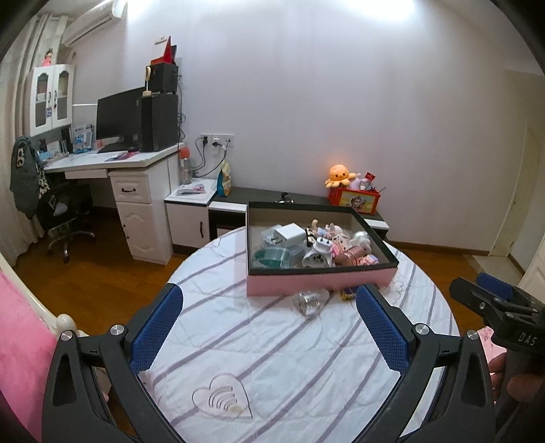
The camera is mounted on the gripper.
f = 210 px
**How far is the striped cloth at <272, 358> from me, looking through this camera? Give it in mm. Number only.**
230

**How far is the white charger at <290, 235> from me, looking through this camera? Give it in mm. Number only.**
380

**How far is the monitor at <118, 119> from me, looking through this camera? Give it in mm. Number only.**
1135

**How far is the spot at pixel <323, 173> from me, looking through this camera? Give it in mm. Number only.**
1457

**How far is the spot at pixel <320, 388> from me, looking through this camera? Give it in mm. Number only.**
192

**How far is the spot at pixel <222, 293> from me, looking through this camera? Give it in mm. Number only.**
318

